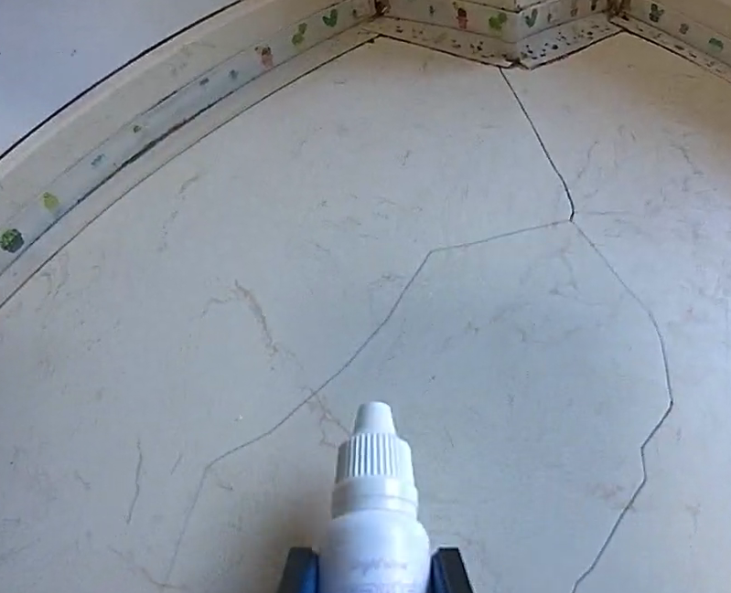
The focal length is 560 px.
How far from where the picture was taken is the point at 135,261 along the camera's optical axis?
0.20 m

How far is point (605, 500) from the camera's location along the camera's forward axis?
129mm

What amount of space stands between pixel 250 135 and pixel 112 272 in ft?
0.27

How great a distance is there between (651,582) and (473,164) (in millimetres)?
156

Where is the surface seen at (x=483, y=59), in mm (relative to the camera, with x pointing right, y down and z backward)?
(56, -118, -253)

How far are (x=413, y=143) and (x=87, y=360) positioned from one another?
0.480 feet

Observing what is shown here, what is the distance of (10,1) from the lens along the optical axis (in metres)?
0.16

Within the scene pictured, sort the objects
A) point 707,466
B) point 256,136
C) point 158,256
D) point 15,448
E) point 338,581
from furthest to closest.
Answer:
1. point 256,136
2. point 158,256
3. point 15,448
4. point 707,466
5. point 338,581

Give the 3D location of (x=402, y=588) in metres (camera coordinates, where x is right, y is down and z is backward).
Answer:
(0.007, 0.052, -0.091)

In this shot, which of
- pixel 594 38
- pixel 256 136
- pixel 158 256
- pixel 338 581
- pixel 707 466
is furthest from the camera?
pixel 594 38

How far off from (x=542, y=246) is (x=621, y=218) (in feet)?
0.11

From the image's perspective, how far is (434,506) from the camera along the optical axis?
13.4 centimetres

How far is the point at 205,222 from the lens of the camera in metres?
0.21

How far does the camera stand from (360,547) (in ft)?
0.31

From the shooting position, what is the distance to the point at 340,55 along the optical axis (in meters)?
0.27

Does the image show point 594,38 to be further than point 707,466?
Yes

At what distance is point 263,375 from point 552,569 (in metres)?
0.10

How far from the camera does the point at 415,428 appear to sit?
0.485 feet

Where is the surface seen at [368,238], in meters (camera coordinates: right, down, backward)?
(0.001, -0.020, -0.190)

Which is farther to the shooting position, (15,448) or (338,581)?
(15,448)

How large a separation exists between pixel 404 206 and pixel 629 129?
0.11m

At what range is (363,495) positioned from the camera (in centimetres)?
10.6

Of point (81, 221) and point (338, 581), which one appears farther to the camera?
point (81, 221)
